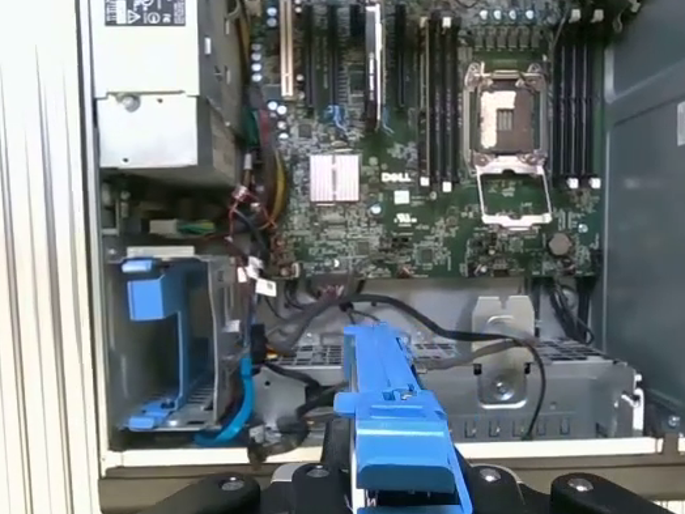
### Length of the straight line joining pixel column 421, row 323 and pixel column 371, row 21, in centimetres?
The 3D distance between pixel column 421, row 323 and pixel column 371, row 21 comes to 26.8 centimetres.

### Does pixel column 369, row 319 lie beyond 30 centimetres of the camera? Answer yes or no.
yes

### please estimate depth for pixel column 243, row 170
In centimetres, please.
From the lens, pixel column 243, row 170 is about 47.2 centimetres away.

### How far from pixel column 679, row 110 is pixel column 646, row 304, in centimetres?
In the real scene, pixel column 646, row 304 and pixel column 679, row 110 are separated by 15.1 centimetres, point to point.

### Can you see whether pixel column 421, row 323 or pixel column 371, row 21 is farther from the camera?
Of pixel column 421, row 323 and pixel column 371, row 21, the one sitting further away is pixel column 421, row 323.

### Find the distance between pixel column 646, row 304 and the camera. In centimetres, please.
The range from the camera to pixel column 646, row 304 is 41.8 centimetres.

